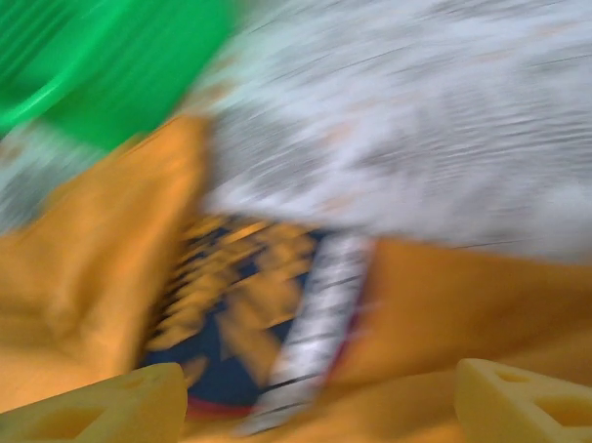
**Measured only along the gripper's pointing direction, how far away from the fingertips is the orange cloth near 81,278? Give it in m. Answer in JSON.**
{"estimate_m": 0.136}

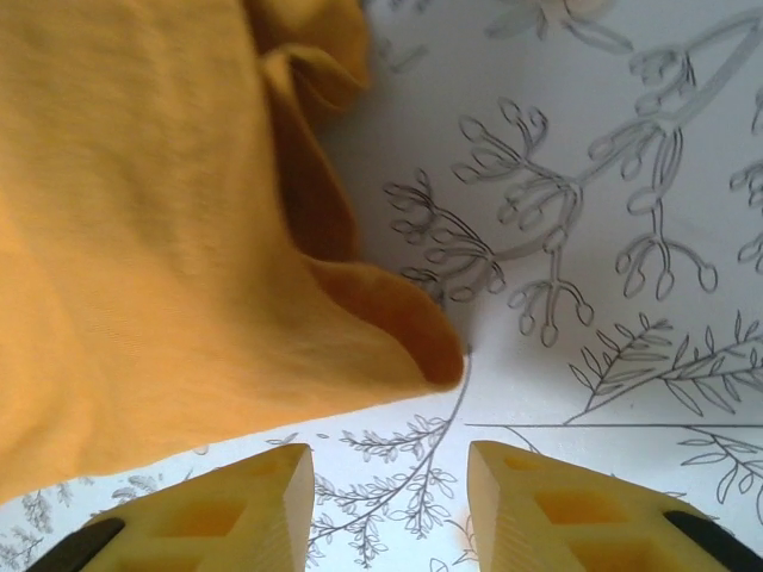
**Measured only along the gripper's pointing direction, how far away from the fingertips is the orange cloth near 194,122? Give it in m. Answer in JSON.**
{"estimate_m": 0.033}

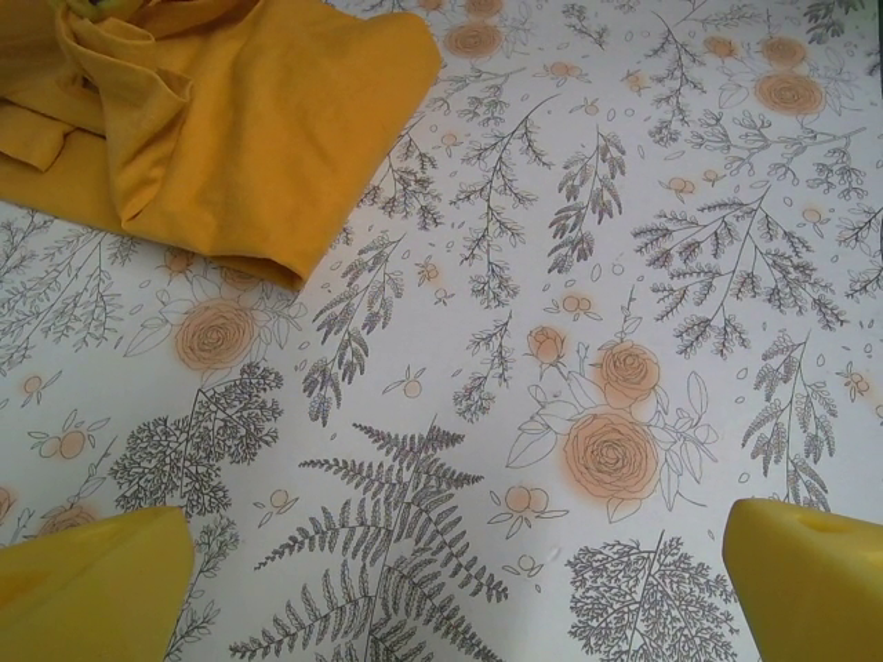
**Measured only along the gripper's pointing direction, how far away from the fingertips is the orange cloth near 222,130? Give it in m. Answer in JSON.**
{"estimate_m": 0.243}

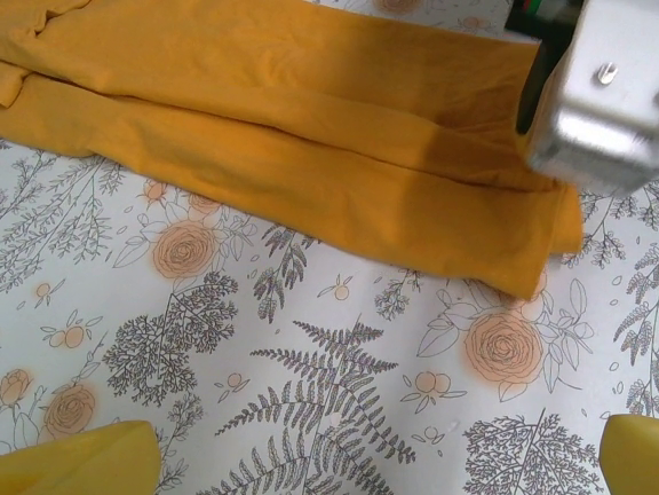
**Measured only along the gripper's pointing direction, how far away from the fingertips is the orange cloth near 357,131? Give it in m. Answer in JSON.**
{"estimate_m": 0.217}

